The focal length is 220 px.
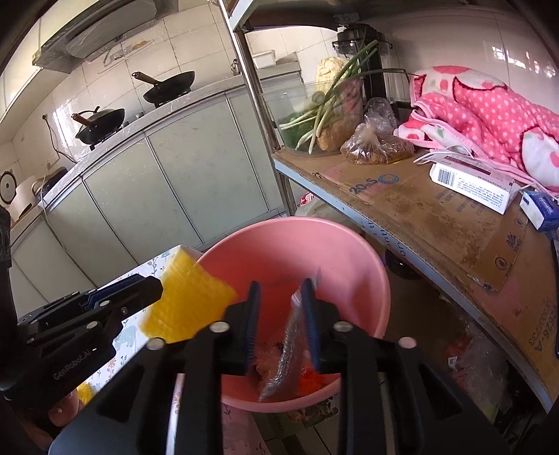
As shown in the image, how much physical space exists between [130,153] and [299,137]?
0.781 m

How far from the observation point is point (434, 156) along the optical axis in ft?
0.783

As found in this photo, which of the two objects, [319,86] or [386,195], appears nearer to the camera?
[386,195]

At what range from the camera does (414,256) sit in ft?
0.630

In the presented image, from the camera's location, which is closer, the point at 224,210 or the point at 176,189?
the point at 176,189

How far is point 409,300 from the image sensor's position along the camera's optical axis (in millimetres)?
487

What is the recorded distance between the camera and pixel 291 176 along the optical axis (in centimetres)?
46.6

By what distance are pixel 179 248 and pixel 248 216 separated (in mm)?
795

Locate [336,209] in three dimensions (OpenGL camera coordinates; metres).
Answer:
(0.091, 0.036, -0.340)

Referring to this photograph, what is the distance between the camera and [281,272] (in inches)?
12.35

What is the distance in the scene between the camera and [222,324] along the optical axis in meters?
0.080

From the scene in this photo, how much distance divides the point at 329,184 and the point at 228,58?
140.1 centimetres

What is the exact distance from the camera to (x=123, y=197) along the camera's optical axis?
2.635 feet

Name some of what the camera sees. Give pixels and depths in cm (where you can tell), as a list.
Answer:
- silver sheet (288,350)
- pink basin (349,266): 24.7 cm

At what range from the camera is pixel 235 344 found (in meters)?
0.072

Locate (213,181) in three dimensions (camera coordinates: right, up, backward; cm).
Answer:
(-31.5, 23.1, -95.9)

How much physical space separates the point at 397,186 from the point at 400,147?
4.19 inches
